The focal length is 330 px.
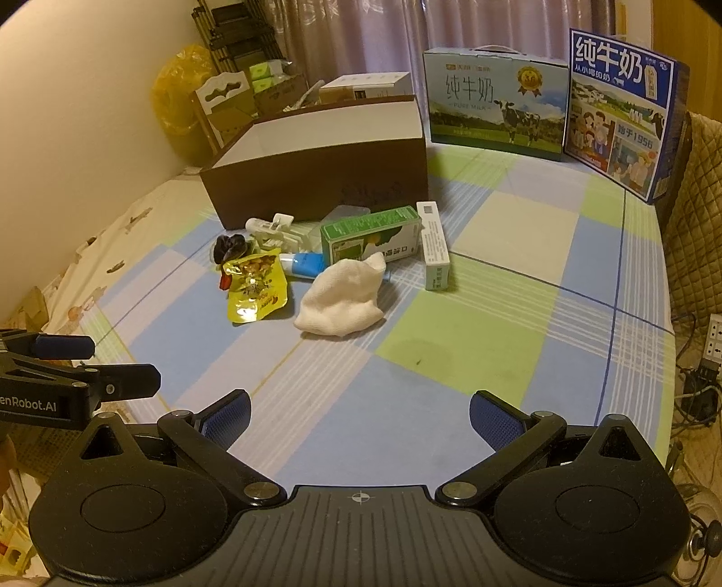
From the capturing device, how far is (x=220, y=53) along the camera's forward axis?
1356mm

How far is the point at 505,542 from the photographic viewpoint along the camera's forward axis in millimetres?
42

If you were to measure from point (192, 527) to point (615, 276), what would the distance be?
0.467m

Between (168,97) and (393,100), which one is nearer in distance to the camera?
(393,100)

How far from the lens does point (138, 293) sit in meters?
0.466

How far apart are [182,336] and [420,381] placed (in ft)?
0.962

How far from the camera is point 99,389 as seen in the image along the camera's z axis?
0.406ft

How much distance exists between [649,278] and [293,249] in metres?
0.486

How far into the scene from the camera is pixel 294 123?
1.988 ft

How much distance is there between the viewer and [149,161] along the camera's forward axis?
144.8cm

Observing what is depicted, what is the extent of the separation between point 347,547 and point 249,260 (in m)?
0.417

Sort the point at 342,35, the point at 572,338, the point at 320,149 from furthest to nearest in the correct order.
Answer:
the point at 342,35, the point at 320,149, the point at 572,338

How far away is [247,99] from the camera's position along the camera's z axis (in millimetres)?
1361

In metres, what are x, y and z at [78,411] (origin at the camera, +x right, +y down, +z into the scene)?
(-0.119, 0.042, 0.101)

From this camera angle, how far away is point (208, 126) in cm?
133.4

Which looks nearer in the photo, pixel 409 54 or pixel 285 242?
pixel 285 242

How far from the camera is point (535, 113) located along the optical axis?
0.482 m

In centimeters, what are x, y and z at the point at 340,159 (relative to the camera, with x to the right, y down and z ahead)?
(-2.7, -20.7, 42.2)

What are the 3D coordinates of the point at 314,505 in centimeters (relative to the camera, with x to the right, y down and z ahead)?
(-0.8, 3.5, 5.4)

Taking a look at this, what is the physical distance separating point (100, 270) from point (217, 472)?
1526 mm

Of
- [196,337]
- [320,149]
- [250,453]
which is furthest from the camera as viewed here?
[320,149]

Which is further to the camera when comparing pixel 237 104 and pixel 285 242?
pixel 237 104

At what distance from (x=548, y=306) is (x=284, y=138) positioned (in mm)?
597
